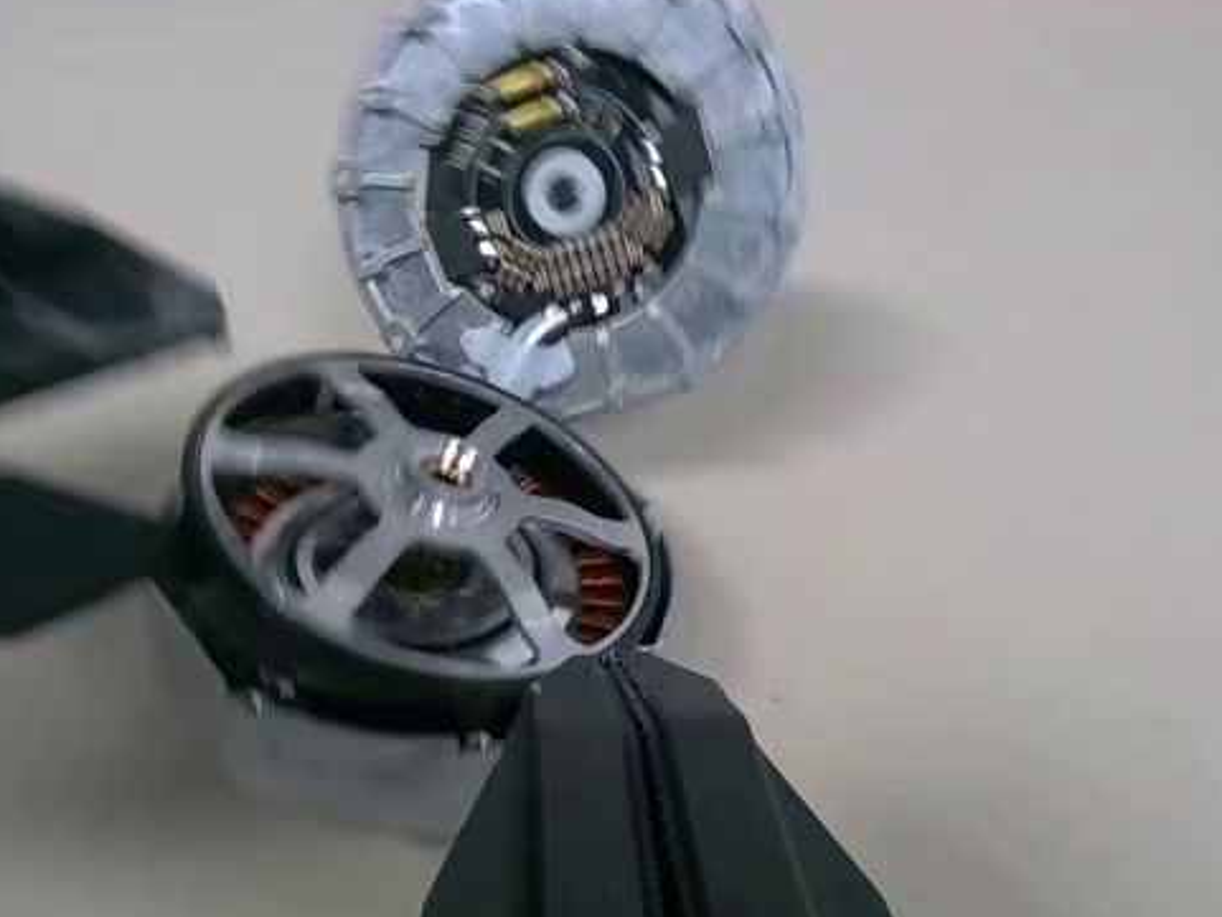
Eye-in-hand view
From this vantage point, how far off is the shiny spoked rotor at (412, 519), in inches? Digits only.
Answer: 7.0
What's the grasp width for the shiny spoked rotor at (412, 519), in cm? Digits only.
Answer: 8.7
